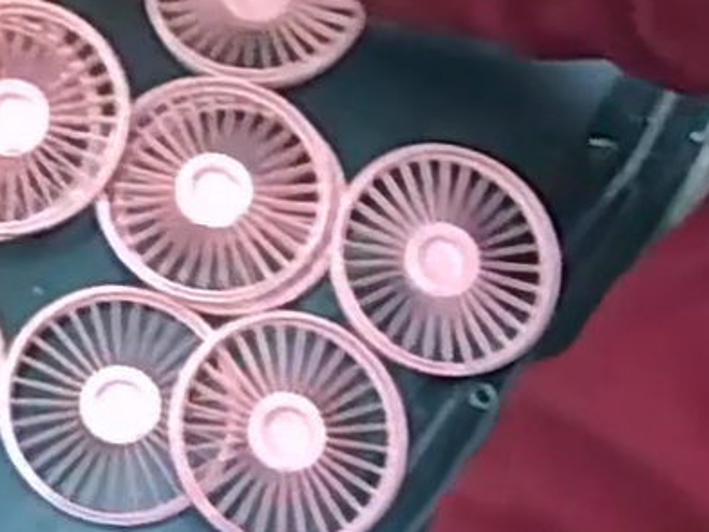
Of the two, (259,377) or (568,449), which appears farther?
(259,377)

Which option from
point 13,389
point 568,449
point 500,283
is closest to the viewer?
point 568,449

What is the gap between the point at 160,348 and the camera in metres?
0.463

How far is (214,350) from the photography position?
1.465 ft

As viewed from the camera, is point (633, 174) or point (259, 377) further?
point (633, 174)

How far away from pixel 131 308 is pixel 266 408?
67mm

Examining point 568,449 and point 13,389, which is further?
point 13,389

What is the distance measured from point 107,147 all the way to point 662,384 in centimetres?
22.8

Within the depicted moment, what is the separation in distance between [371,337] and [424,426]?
4.0 cm

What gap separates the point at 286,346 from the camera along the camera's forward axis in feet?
1.534

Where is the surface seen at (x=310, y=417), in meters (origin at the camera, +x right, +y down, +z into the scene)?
(-0.017, 0.056, 0.453)

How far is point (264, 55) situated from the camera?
0.501m

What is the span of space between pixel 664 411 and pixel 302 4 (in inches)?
10.36

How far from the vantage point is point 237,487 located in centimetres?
43.4

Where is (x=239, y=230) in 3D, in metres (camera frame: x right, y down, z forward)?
(-0.045, -0.013, 0.471)

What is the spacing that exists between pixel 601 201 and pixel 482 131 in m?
0.054

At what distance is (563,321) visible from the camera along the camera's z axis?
0.484m

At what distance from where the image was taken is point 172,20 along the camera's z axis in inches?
19.65

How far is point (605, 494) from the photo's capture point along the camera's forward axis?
29.5 centimetres

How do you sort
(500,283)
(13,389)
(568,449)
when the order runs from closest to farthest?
(568,449) → (13,389) → (500,283)

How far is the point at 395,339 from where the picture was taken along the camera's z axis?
0.460 m

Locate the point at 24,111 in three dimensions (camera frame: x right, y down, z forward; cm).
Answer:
(-12.4, -5.8, 45.0)

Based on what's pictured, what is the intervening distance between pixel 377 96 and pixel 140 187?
0.336 ft
